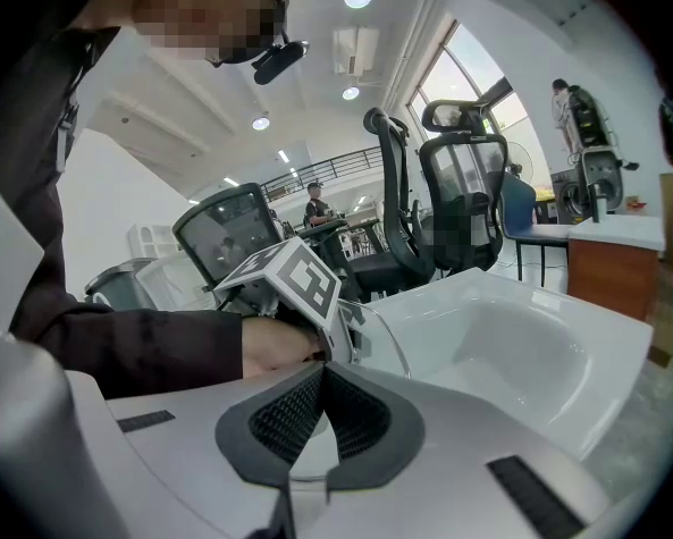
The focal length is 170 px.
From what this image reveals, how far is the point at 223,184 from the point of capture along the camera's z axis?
4.668 m

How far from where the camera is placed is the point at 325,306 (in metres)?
0.133

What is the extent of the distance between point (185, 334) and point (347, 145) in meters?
6.623

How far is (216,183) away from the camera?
455.4 cm

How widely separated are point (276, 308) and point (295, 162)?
6194 millimetres

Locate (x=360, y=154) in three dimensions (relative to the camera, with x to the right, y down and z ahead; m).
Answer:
(0.849, -3.954, 5.310)

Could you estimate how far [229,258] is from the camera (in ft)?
2.270

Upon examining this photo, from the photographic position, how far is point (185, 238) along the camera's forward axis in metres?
0.600

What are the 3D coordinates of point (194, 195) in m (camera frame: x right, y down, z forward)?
(-4.708, -2.538, 4.472)

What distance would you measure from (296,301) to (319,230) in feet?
1.880

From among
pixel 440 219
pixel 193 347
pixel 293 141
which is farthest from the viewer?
pixel 293 141

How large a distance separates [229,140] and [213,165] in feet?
3.033

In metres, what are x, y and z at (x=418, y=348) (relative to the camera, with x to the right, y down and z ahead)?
(0.154, 0.146, 0.286)

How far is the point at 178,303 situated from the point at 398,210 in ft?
4.253

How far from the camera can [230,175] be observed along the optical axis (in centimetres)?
461.1

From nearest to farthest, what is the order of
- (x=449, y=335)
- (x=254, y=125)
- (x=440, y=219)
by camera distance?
(x=449, y=335), (x=440, y=219), (x=254, y=125)

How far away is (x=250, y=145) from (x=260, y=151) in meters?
0.366

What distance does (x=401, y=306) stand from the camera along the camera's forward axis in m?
0.347

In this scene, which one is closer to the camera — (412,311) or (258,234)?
(412,311)

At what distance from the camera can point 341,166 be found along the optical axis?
533.5cm

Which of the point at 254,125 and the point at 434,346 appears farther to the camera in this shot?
the point at 254,125

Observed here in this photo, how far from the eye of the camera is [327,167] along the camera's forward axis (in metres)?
5.329

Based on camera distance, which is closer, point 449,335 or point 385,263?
point 449,335
